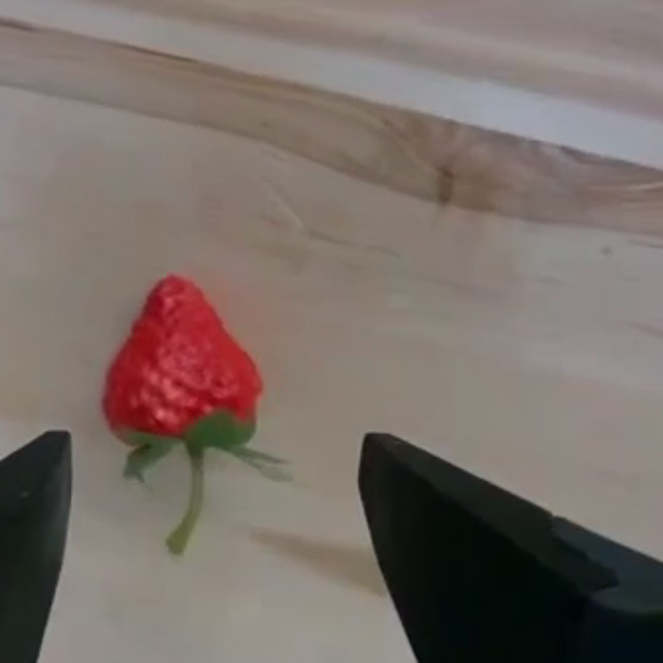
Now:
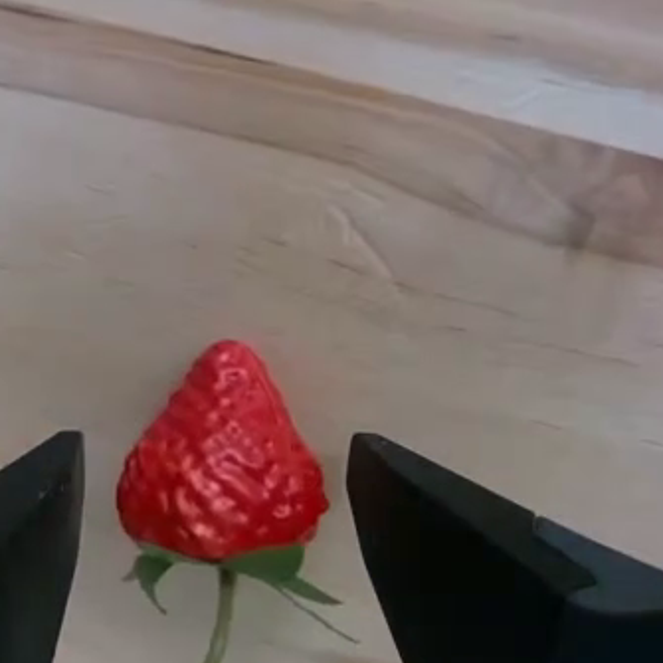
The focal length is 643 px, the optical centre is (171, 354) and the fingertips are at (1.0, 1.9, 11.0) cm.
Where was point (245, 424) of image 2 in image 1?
[187, 334]
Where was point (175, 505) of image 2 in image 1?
[141, 399]
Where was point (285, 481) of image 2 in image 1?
[222, 371]
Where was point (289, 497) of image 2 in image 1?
[226, 382]
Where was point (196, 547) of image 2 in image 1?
[160, 427]
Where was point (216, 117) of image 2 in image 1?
[159, 105]
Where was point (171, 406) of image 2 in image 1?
[133, 332]
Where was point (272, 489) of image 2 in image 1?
[211, 378]
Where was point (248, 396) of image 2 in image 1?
[188, 314]
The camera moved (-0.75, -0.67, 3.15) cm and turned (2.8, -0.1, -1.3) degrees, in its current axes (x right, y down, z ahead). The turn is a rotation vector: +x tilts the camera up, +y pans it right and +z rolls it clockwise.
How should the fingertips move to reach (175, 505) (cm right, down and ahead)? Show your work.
Same point in image 1: (141, 399)
Lens distortion: small
Without the rotation = (141, 399) rotated by (-2.8, 0.1, 1.3) degrees = (141, 430)
Parallax in y = 430 - 505 = -75 px
Pixels from centre = 430 - 354 = 76 px
Depth = (focal length * move down - pixels from centre * move ahead) / parallax = (643 * (-0.67) - 76 * 3.15) / (-75) = (-430.81 - 239.4) / (-75) = -670.21 / (-75) = 8.9 cm
Right of the camera = (x - centre x) * depth / focal length = (175 - 171) * 8.9 / 643 = 0.1 cm
Down from the camera = (y - centre y) * depth / focal length = (505 - 354) * 8.9 / 643 = 2.1 cm
Offset = (right, down, depth) - fingertips = (0.1, 2.1, 8.9) - (1.0, 1.9, 11.0) = (-0.9, 0.2, -2.1) cm
Would closing now pinch that exact spot? yes
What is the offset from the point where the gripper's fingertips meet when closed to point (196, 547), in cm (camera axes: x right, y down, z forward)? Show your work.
Same point in image 1: (160, 427)
Lens distortion: small
Without the rotation = (160, 427) rotated by (-2.8, 0.1, 1.3) degrees = (159, 459)
Parallax in y = 459 - 547 = -88 px
Pixels from centre = 459 - 354 = 105 px
Depth = (focal length * move down - pixels from centre * move ahead) / parallax = (643 * (-0.67) - 105 * 3.15) / (-88) = (-430.81 - 330.75) / (-88) = -761.56 / (-88) = 8.7 cm
Right of the camera = (x - centre x) * depth / focal length = (196 - 171) * 8.7 / 643 = 0.3 cm
Down from the camera = (y - centre y) * depth / focal length = (547 - 354) * 8.7 / 643 = 2.6 cm
Offset = (right, down, depth) - fingertips = (0.3, 2.6, 8.7) - (1.0, 1.9, 11.0) = (-0.7, 0.7, -2.3) cm
Would closing now pinch that exact spot? yes
